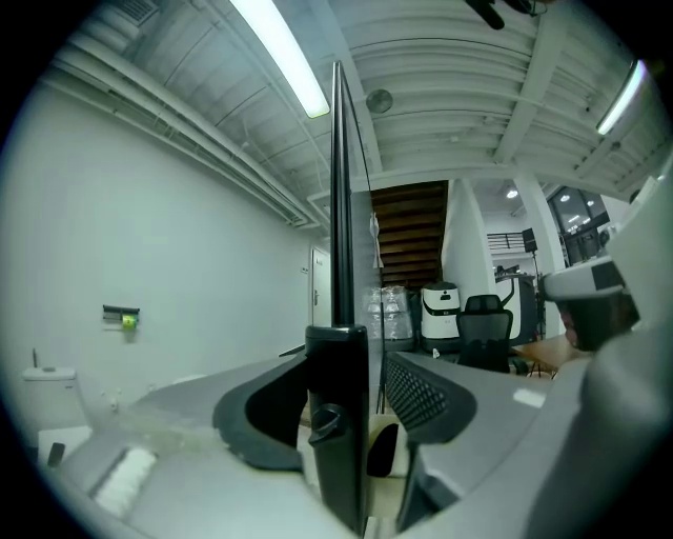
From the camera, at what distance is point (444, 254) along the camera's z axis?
2.759m

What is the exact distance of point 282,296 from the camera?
8.132 feet

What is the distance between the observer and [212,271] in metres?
1.449

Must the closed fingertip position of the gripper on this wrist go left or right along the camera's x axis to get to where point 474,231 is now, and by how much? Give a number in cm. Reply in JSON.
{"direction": "right", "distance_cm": 170.5}

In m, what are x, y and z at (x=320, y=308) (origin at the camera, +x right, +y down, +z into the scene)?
(-0.459, 0.838, 3.423)

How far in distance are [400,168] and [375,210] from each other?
0.765 meters

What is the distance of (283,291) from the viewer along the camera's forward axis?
252.0 centimetres

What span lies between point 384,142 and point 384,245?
1.757 metres

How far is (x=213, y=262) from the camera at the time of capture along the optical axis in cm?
147.1

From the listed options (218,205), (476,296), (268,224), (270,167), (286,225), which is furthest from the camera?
(286,225)

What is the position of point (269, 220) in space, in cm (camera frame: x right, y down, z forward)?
(-114.2, -80.9, 235.4)

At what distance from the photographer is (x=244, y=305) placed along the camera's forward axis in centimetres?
179.5

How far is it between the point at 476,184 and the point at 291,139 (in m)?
2.719

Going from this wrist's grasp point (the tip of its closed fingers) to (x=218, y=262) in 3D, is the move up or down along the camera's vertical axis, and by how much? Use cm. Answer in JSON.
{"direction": "up", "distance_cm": 14.7}

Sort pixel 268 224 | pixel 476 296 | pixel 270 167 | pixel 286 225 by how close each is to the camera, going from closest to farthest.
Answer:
pixel 476 296
pixel 270 167
pixel 268 224
pixel 286 225

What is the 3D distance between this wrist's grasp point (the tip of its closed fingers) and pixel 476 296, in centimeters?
173.0

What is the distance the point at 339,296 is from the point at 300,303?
9.699 feet

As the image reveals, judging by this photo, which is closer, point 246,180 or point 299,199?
point 246,180

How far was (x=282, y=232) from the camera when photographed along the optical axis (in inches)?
103.24

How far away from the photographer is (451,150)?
4.808ft

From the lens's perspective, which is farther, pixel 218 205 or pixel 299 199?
pixel 299 199

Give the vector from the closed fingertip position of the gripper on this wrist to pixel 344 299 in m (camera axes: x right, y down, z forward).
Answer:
(-0.006, -0.033, 0.003)

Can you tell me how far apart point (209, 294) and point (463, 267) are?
332.8 cm

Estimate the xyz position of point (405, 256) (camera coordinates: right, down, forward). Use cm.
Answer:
(125.7, -28.7, 297.4)

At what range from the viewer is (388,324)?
8.023ft

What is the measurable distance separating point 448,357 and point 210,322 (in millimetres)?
2829
